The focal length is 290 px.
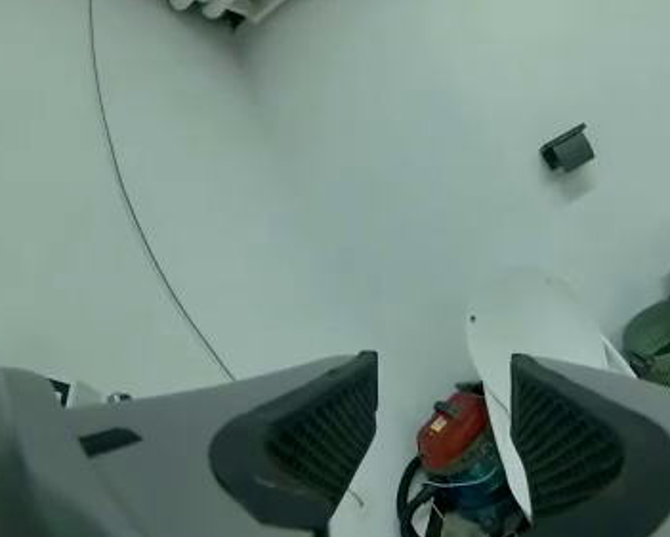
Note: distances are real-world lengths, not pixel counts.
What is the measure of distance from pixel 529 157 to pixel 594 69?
492 millimetres

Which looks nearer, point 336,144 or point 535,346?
point 535,346

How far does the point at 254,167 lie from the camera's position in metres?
1.33

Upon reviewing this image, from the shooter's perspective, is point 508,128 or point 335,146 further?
point 335,146

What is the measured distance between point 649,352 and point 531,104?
120.4cm

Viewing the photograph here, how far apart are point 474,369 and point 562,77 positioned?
1.32 metres

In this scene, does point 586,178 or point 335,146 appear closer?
point 586,178

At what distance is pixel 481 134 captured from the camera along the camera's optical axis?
3.131ft

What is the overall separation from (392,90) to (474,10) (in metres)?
0.54

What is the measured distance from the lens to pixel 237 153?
1278 mm

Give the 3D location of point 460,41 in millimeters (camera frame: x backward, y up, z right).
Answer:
(-909, 972, 476)

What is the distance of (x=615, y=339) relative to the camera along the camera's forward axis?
0.82m

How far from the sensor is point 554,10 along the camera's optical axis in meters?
0.66

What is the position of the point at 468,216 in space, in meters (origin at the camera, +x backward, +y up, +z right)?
(-1.051, 0.199, 0.526)

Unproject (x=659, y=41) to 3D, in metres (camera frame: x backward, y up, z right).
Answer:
(-0.438, 0.924, 1.267)

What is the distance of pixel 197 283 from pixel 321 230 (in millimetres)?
657

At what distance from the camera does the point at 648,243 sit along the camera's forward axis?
2.249 ft

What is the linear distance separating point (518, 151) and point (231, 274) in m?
1.15

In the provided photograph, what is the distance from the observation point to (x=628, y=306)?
77.2 cm

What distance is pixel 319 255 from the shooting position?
4.697 ft

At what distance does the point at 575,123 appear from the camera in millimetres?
747
